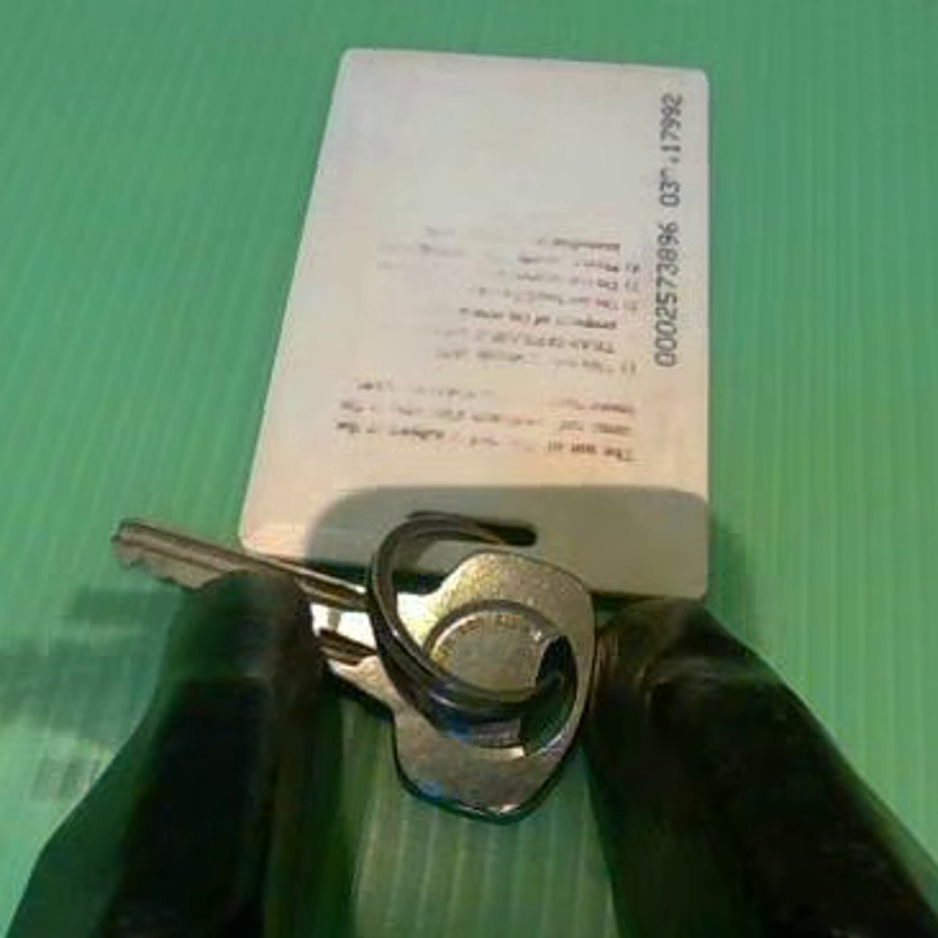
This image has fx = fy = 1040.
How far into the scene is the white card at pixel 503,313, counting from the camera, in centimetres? 12.0 centimetres
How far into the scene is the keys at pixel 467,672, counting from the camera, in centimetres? 10.1 centimetres
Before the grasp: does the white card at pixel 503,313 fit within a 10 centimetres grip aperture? yep
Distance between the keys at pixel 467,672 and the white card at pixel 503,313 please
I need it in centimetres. 4.5 centimetres
